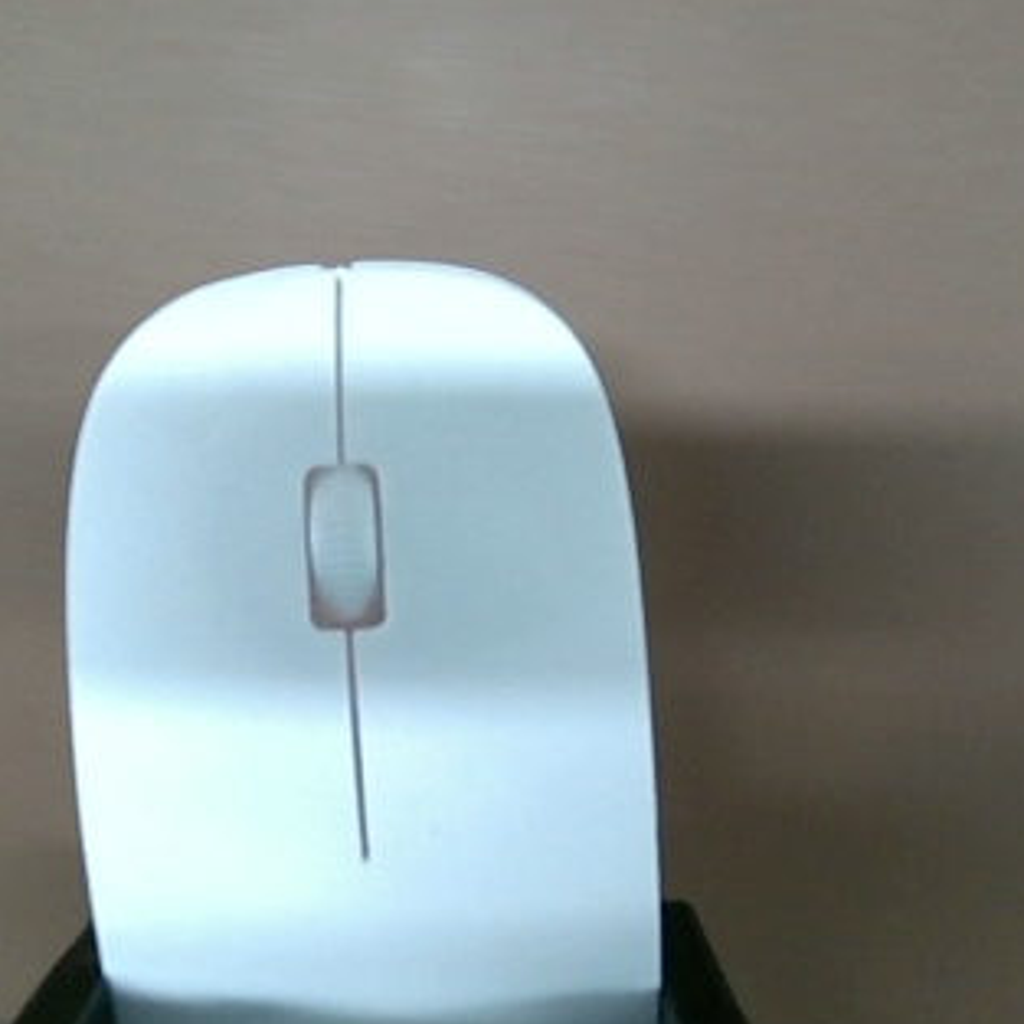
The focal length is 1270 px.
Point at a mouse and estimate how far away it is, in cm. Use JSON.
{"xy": [361, 659], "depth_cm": 12.9}
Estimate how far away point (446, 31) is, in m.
0.174
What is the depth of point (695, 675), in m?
0.187
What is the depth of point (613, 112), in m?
0.175
